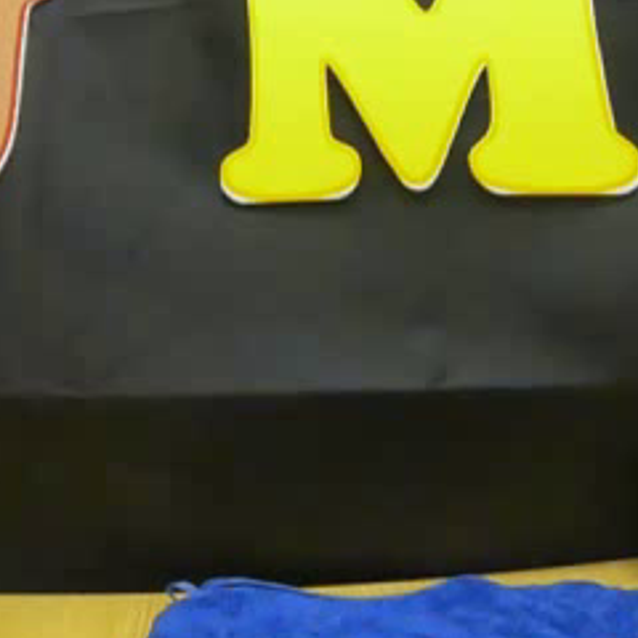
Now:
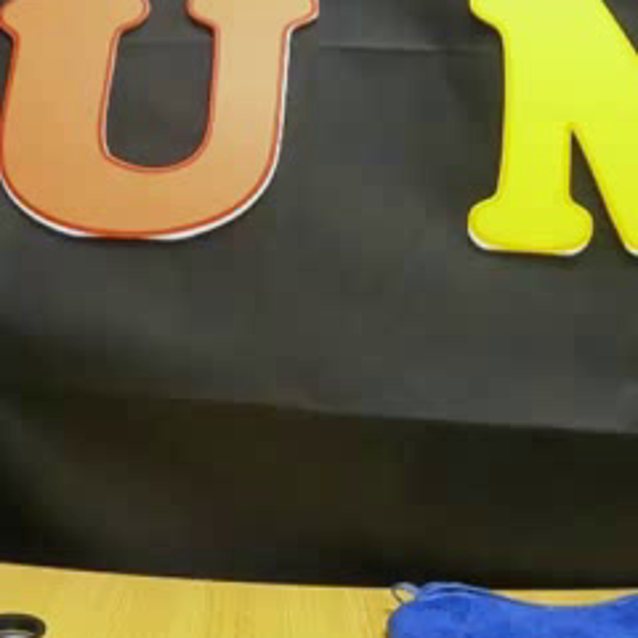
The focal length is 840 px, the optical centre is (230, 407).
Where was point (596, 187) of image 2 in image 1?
[361, 121]
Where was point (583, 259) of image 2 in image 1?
[356, 201]
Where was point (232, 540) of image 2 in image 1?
[5, 549]
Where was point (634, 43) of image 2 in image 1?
out of view
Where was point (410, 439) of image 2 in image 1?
[176, 420]
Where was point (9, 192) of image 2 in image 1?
out of view
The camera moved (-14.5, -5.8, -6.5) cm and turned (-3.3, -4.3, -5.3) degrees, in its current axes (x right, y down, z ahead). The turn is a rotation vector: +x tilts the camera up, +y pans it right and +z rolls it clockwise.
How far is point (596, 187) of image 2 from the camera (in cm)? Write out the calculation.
Match in image 1: (361, 121)
Lens distortion: too large to triangulate
Estimated depth ≈ 65.6 cm
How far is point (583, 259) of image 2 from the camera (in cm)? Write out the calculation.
Match in image 1: (356, 201)
Lens distortion: too large to triangulate
Estimated depth ≈ 66.7 cm
